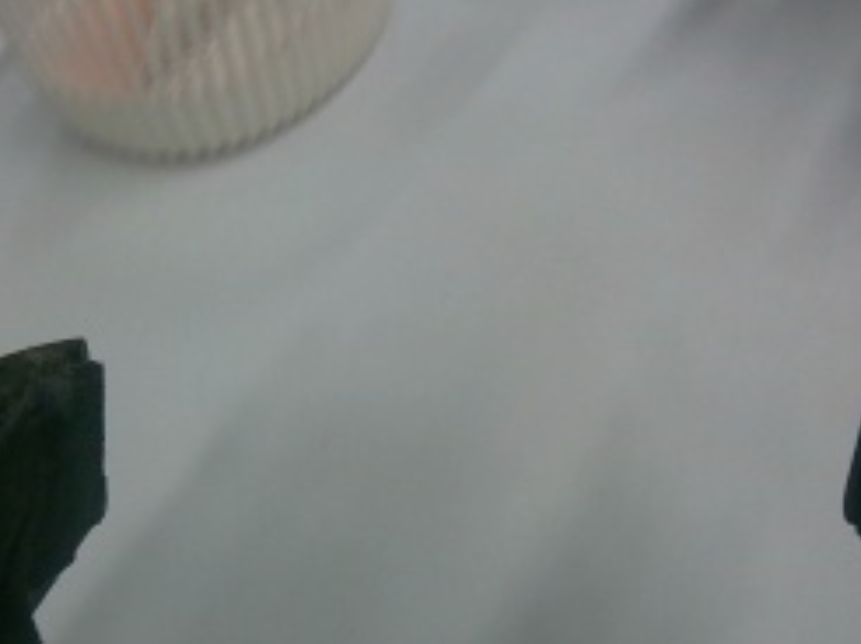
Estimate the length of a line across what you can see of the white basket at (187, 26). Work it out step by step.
True size: about 12.7 cm
Opposite edges: (12, 40), (376, 40)
Apparent size = 376 - 12 = 364 px
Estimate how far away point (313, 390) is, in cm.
22.0
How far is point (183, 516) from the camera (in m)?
0.202
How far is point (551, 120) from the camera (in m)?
0.272
